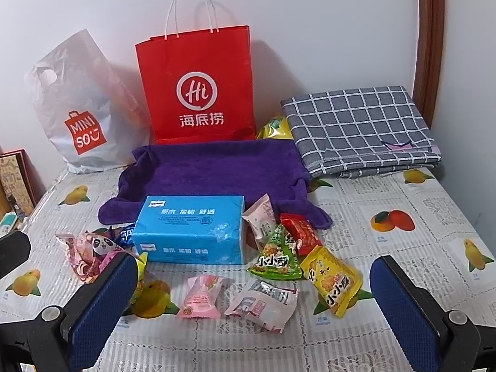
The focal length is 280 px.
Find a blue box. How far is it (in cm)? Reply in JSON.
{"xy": [176, 228], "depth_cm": 35.7}
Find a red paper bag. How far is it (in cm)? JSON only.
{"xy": [196, 76], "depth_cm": 51.7}
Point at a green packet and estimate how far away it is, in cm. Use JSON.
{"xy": [276, 263], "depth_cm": 34.5}
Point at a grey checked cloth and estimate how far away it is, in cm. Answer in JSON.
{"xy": [366, 131], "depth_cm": 59.1}
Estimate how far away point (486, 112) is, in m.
0.439
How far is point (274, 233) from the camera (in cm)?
34.9
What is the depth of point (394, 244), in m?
0.379
